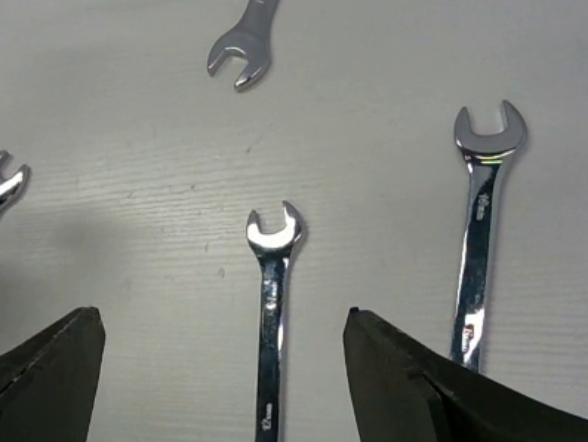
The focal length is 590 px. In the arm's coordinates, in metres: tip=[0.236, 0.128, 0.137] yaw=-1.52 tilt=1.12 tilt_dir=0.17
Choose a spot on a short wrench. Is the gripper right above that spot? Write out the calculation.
Short wrench: at (267, 362)
Going straight down, the gripper lands at: (299, 354)
Offset right in the picture ≈ -0.015 m
Offset up in the picture ≈ -0.003 m
Picture right, in the arm's axes = (cos(yaw), sin(yaw)) = (cos(-1.52), sin(-1.52)) = (0.051, -0.999)
Picture up, in the arm's axes = (-sin(yaw), cos(yaw)) = (0.999, 0.051)
Move = offset right · picture right + offset up · picture up = -0.015 · (0.051, -0.999) + (-0.003) · (0.999, 0.051) = (-0.004, 0.015) m
Goal = tip + move = (0.236, 0.128) + (-0.004, 0.015) = (0.232, 0.143) m
Length of the move = √((-0.004)² + 0.015²) = 0.016 m
Lined up (within 0.02 m)? 0.016 < 0.02, so yes
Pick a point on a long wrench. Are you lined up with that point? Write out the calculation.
Long wrench: at (477, 243)
Going straight down, the gripper lands at: (299, 354)
Offset right in the picture ≈ 0.085 m
Offset up in the picture ≈ 0.048 m
Picture right, in the arm's axes = (cos(yaw), sin(yaw)) = (cos(-1.52), sin(-1.52)) = (0.051, -0.999)
Picture up, in the arm's axes = (-sin(yaw), cos(yaw)) = (0.999, 0.051)
Move = offset right · picture right + offset up · picture up = 0.085 · (0.051, -0.999) + 0.048 · (0.999, 0.051) = (0.052, -0.082) m
Goal = tip + move = (0.236, 0.128) + (0.052, -0.082) = (0.288, 0.046) m
Length of the move = √(0.052² + (-0.082)²) = 0.097 m
Lined up (within 0.02 m)? 0.097 ≥ 0.02, so no
